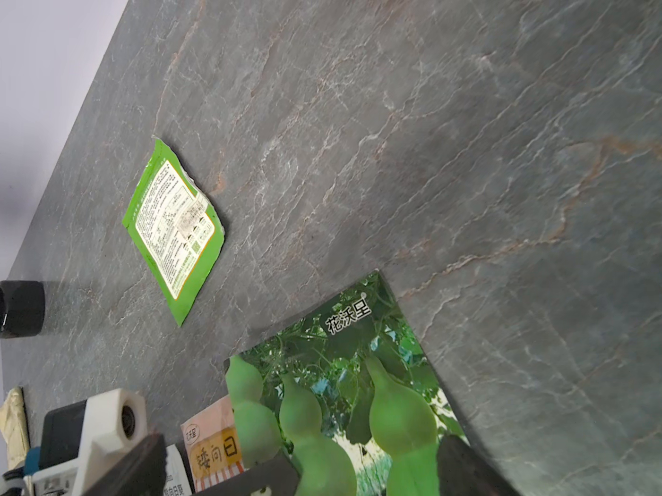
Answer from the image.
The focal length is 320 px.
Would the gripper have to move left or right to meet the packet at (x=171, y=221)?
left

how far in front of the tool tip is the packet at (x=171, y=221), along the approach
8.5 in

